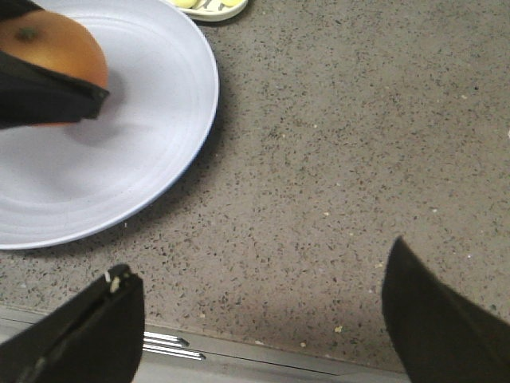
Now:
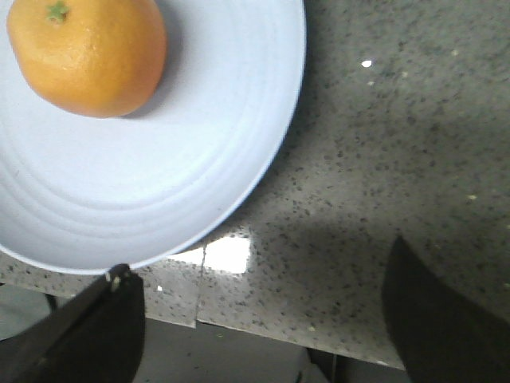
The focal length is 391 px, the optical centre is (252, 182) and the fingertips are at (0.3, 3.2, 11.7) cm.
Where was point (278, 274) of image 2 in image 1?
[179, 271]
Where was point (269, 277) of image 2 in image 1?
[171, 273]
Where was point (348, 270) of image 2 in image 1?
[237, 266]
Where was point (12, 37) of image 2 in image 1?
out of view
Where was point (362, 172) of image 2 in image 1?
[253, 195]
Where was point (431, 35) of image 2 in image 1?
[301, 115]
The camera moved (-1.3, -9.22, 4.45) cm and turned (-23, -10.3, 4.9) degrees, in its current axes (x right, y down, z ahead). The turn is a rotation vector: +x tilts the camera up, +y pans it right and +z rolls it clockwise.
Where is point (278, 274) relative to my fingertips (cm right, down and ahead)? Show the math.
Same point in image 1: (179, 271)
Lens distortion: small
With the camera's turn undone = (179, 271) rotated by (23, 10.3, -4.9) degrees = (252, 114)
Shift in y = 114 - 274 = -160 px
Pixels from centre = 114 - 182 = -68 px
Depth = (focal length * move down - pixels from centre * move ahead) / shift = (391 * (-9.22) - (-68) * 4.45) / (-160) = (-3605.02 - (-302.6)) / (-160) = -3302.42 / (-160) = 20.6 cm
Right of the camera = (x - centre x) * depth / focal length = (278 - 252) * 20.6 / 391 = 1.4 cm
Down from the camera = (y - centre y) * depth / focal length = (274 - 182) * 20.6 / 391 = 4.8 cm
From the fingertips = (right, down, depth) - fingertips = (1.4, 4.8, 20.6) - (0.3, 3.2, 11.7) = (1.1, 1.6, 8.9) cm
If I closed now, would that point be between the fingertips? no
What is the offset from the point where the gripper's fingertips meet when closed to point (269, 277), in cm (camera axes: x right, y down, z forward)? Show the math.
Same point in image 1: (171, 273)
Lens distortion: small
With the camera's turn undone = (171, 273) rotated by (23, 10.3, -4.9) degrees = (245, 117)
Shift in y = 117 - 277 = -160 px
Pixels from centre = 117 - 182 = -65 px
Depth = (focal length * move down - pixels from centre * move ahead) / shift = (391 * (-9.22) - (-65) * 4.45) / (-160) = (-3605.02 - (-289.25)) / (-160) = -3315.77 / (-160) = 20.7 cm
Right of the camera = (x - centre x) * depth / focal length = (269 - 252) * 20.7 / 391 = 0.9 cm
Down from the camera = (y - centre y) * depth / focal length = (277 - 182) * 20.7 / 391 = 5.0 cm
From the fingertips = (right, down, depth) - fingertips = (0.9, 5.0, 20.7) - (0.3, 3.2, 11.7) = (0.6, 1.8, 9.0) cm
If I closed now, would that point be between the fingertips? no
